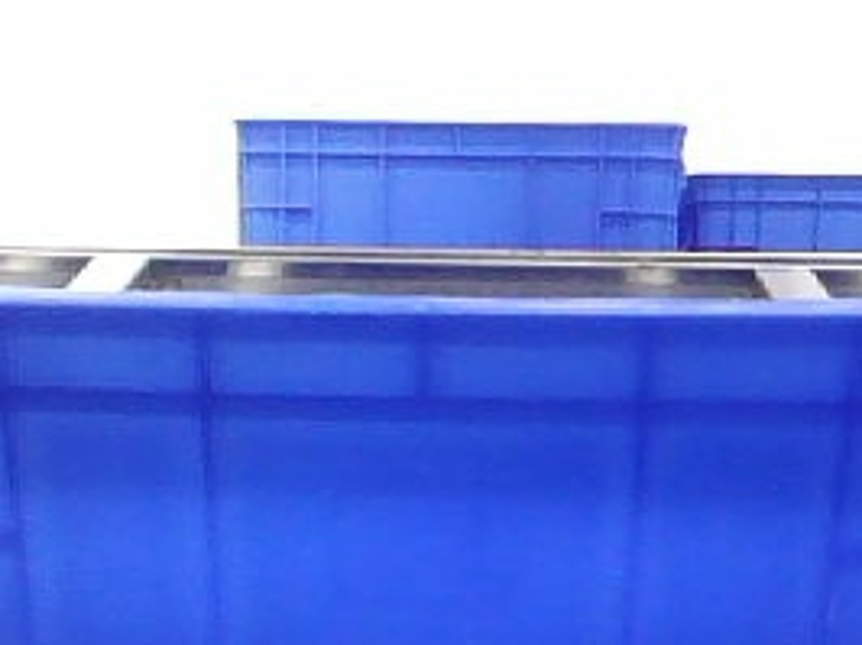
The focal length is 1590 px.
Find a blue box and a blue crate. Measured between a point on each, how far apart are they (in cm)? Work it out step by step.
Blue box: at (733, 212), depth ≈ 189.5 cm
Blue crate: at (325, 186), depth ≈ 154.7 cm
Gap in the image plane ≈ 46.9 cm
Depth gap = 189.5 − 154.7 = 34.8 cm
Distance = √(gap in the image plane² + depth gap²) = √(46.9² + 34.8²) = 58.4 cm
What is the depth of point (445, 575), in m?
0.531
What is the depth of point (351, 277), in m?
1.169
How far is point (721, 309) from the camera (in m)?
0.497
